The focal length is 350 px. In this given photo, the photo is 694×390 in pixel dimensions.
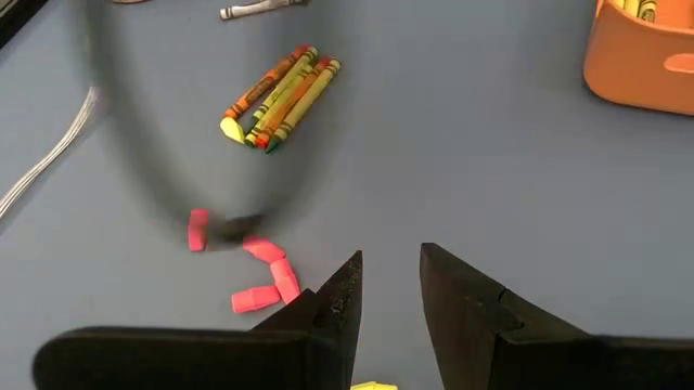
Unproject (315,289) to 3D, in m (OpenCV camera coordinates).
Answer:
(-0.019, 0.050, 0.194)

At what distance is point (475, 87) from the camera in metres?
0.240

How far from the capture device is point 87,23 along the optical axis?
14.75 inches

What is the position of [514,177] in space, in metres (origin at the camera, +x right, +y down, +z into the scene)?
(0.096, -0.013, 0.204)

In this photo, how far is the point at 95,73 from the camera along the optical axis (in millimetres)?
328

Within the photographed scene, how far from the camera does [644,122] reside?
206mm

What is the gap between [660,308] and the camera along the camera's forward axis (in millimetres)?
161

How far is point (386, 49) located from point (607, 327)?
228 mm

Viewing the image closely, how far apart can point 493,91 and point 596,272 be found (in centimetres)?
12.9

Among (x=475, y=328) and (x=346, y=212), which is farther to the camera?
(x=346, y=212)

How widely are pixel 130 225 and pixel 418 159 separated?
19.7 centimetres

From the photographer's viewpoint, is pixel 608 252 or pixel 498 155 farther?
pixel 498 155

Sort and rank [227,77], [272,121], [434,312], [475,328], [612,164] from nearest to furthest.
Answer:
[475,328]
[434,312]
[612,164]
[272,121]
[227,77]

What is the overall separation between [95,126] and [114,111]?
0.019 m

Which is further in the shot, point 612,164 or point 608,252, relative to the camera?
point 612,164

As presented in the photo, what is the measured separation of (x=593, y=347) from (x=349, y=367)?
0.049m

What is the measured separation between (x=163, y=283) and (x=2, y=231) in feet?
0.490

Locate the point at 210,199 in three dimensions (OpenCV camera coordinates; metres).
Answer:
(-0.093, 0.001, 0.234)

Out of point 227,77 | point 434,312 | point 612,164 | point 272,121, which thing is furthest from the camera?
point 227,77

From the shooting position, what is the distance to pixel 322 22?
0.997ft

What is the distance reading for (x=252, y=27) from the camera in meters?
0.319

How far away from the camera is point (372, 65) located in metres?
0.268

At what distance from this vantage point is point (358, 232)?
20.5cm
